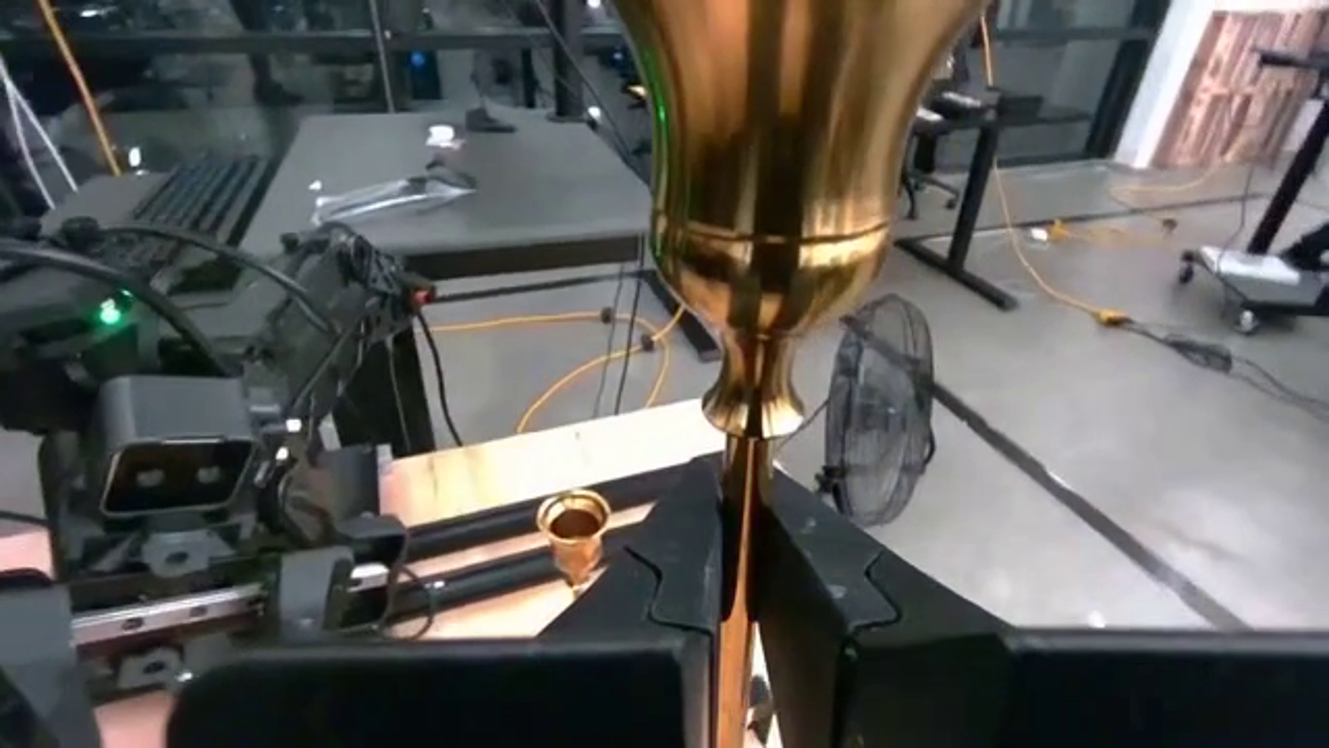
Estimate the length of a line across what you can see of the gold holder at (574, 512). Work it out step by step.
Real size ~ 2.9 cm
Opposite edges: (552, 551), (608, 525)
Size in pixels = sqrt((608 - 552)**2 + (551 - 525)**2) = 62 px
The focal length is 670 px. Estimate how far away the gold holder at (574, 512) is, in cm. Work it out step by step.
Distance = focal length * real size / size in pixels = 670 * 2.9 / 62 = 31.3 cm
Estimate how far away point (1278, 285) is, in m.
2.820
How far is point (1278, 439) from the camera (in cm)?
214.8
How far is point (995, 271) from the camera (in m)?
3.216
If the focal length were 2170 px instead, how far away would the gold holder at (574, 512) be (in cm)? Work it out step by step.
Distance = focal length * real size / size in pixels = 2170 * 2.9 / 62 = 101.5 cm
